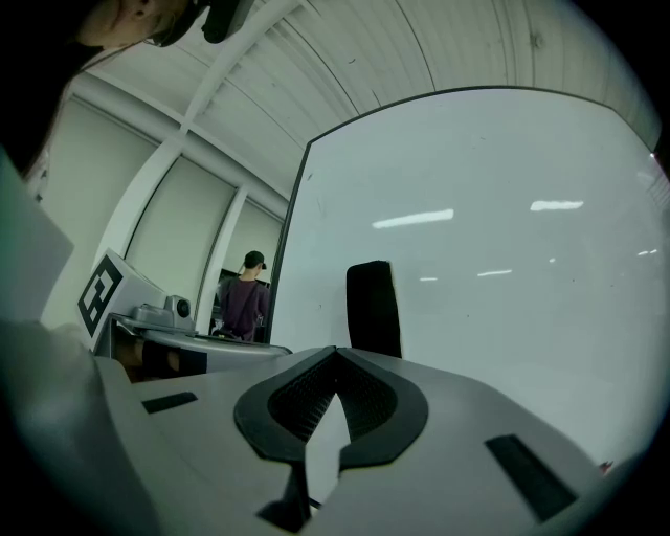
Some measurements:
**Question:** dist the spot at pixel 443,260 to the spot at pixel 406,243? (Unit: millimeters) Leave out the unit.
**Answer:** 49

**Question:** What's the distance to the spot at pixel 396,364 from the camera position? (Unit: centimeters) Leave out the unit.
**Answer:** 7.7

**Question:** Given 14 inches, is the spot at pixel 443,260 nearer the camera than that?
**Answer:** yes

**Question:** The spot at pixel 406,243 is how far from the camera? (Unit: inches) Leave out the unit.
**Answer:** 7.4

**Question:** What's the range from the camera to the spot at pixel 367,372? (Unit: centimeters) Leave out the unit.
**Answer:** 7.2

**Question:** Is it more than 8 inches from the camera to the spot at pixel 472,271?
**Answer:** no

